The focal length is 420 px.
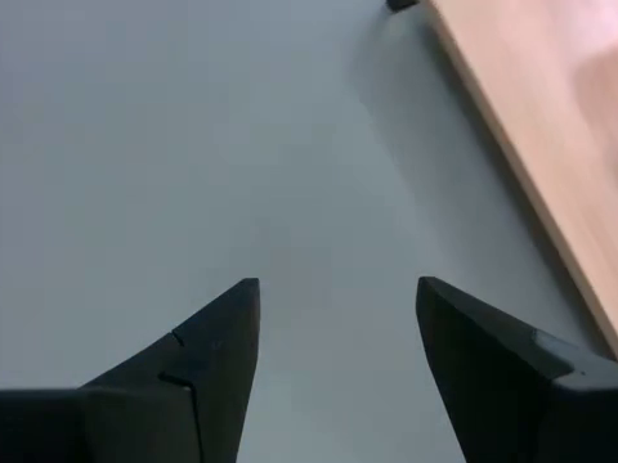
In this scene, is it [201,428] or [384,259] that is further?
[384,259]

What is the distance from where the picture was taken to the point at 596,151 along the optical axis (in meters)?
0.272

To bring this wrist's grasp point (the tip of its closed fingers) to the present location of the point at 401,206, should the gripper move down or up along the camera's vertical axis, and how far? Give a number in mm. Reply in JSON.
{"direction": "up", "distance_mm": 36}

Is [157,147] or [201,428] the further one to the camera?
[157,147]

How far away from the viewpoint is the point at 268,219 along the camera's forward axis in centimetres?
28.5

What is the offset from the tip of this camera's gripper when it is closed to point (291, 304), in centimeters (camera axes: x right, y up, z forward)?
(-2.2, -3.1, 17.3)

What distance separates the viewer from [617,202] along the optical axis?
10.69 inches

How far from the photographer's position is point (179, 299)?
274 millimetres

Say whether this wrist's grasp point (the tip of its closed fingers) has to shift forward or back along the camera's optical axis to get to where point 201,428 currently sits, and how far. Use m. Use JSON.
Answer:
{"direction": "back", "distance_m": 0.045}

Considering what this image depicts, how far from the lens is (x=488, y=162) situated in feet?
1.012

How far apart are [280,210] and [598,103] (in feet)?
0.726

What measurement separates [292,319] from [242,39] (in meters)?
0.196

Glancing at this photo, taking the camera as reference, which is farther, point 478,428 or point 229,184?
point 229,184

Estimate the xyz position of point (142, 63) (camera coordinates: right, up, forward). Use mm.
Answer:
(-112, 113, 280)

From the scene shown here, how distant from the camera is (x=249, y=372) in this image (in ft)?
0.307

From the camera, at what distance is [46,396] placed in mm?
35

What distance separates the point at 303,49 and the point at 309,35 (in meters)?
0.012

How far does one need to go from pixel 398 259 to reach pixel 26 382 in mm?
252

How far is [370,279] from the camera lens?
29.1 cm

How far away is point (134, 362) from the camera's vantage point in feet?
0.216

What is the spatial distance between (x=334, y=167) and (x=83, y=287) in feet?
0.598

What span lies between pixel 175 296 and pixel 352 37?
21.8 centimetres

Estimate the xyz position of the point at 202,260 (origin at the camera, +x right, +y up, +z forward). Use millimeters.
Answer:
(-70, -19, 277)

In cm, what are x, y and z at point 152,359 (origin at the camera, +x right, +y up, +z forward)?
(-2.5, -2.0, 6.6)

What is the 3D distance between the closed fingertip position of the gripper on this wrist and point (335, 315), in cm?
18.2
